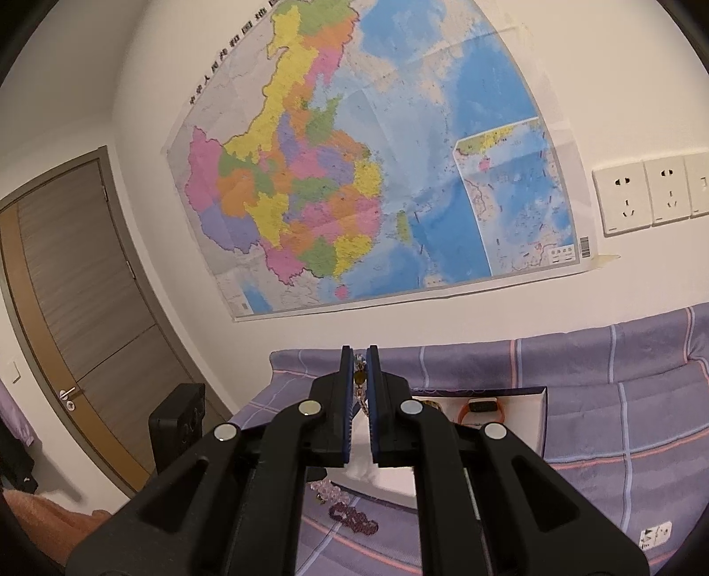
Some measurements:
Operator: Give me the depth of the surface at (336, 509). Answer in a sentence.
Robot: It's about 10.8 inches away.
Operator: Give me the depth of the map at (354, 177). Answer in a sentence.
Robot: It's about 15.6 inches away.
Operator: Give me the depth of the surface at (311, 282). Answer in a sentence.
Robot: It's about 22.0 inches away.
Operator: Give me the depth of the surface at (180, 311). Answer in a sentence.
Robot: It's about 48.9 inches away.
Operator: Give me the depth of the surface at (522, 258). Answer in a sentence.
Robot: It's about 12.7 inches away.
Operator: Give me the depth of the surface at (203, 183). Answer in a sentence.
Robot: It's about 24.3 inches away.
Operator: Tell me the distance from the viewpoint to the surface at (230, 416). Answer in a sentence.
Robot: It's about 58.2 inches away.
